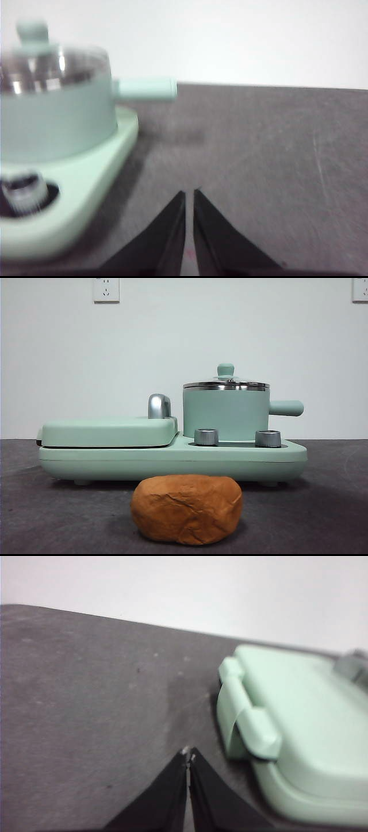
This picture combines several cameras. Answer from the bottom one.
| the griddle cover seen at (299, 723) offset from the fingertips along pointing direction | 111 mm |
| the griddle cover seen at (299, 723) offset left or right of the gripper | 100 mm right |
